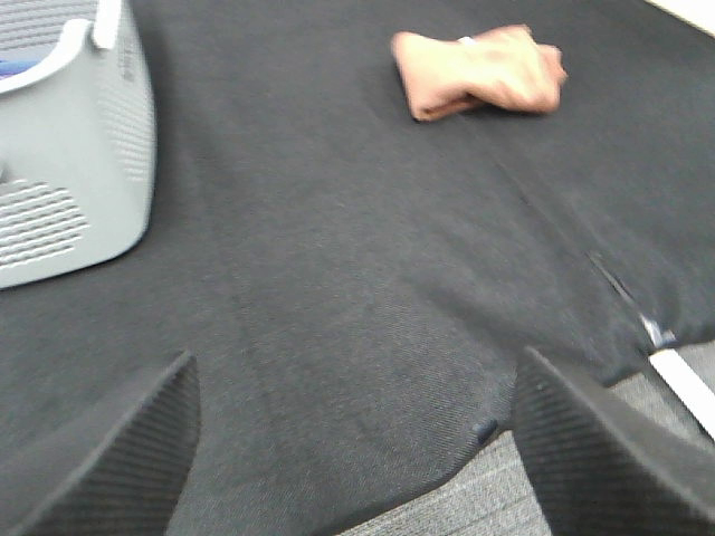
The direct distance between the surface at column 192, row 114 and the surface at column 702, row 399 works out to 54.7 cm.
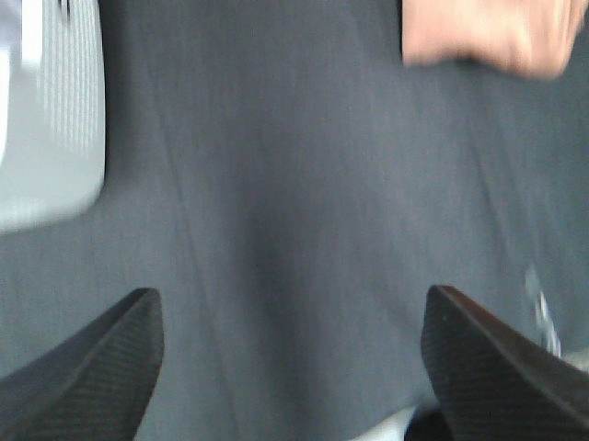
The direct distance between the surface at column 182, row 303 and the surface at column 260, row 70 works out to 23.0 cm.
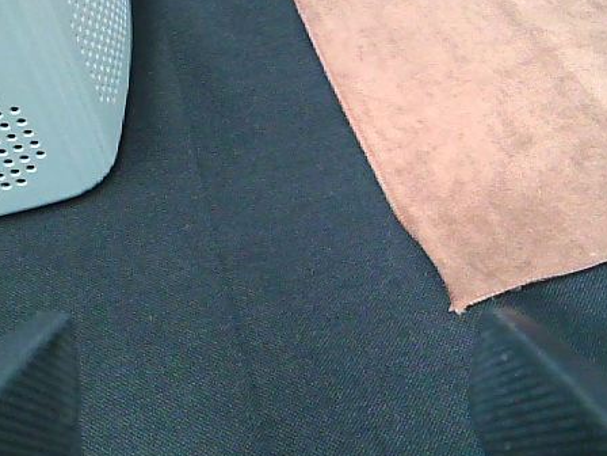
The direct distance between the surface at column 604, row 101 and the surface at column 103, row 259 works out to 36.7 cm.
